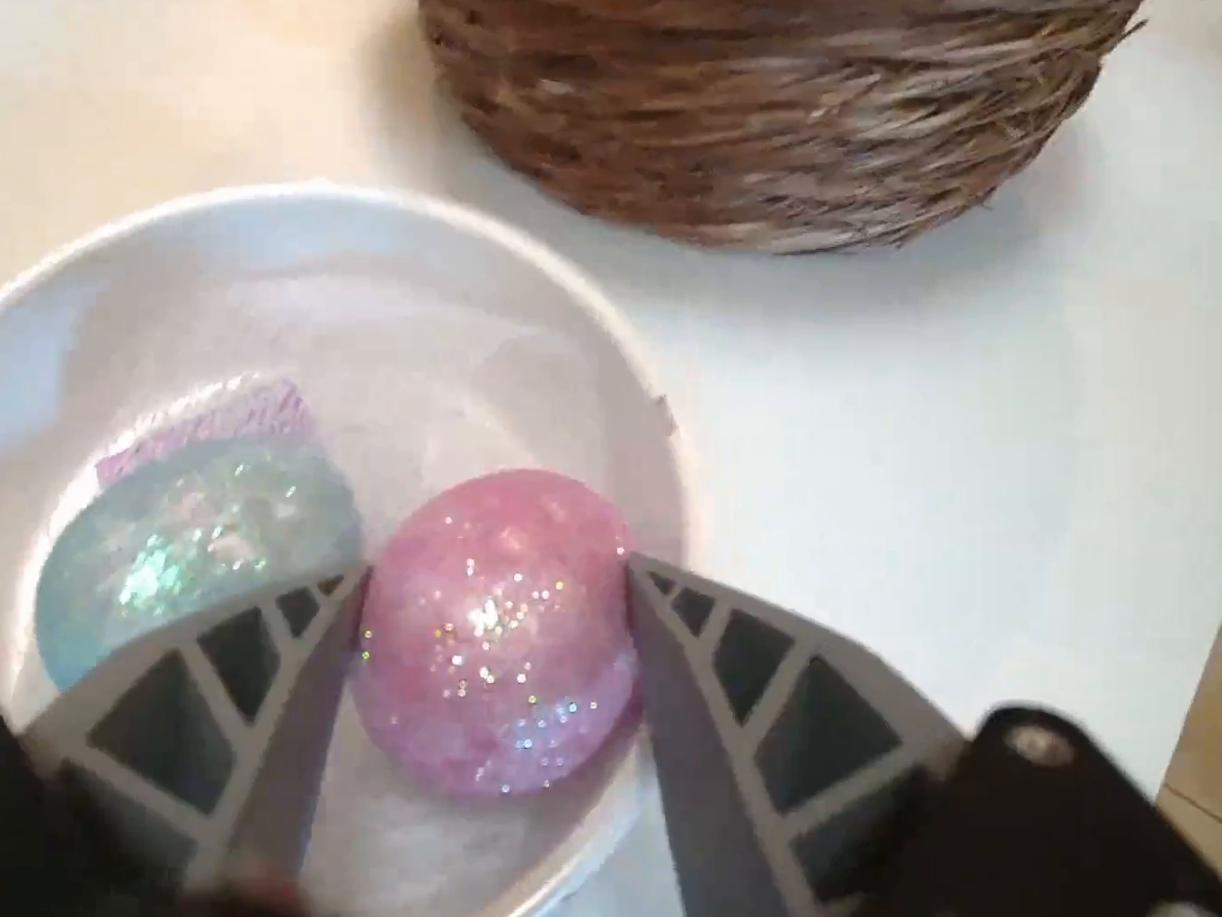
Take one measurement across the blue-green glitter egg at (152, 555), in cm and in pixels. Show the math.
Actual size ≈ 4.9 cm
Edges: (36, 605), (339, 476)
Size in the image = √((339 - 36)² + (605 - 476)²) = 329 px
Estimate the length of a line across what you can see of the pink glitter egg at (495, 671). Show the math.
Actual size ≈ 4.3 cm
Edges: (481, 478), (504, 793)
Size in the image = √((504 - 481)² + (793 - 478)²) = 316 px
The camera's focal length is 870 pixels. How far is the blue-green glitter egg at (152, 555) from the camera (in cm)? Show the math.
Depth = focal length × actual size / size in the image = 870 × 4.9 / 329 = 13.0 cm
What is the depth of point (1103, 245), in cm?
24.5
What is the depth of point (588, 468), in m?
0.162
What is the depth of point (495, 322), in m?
0.169
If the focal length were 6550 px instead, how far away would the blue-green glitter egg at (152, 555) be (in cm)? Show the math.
Depth = focal length × actual size / size in the image = 6550 × 4.9 / 329 = 97.6 cm
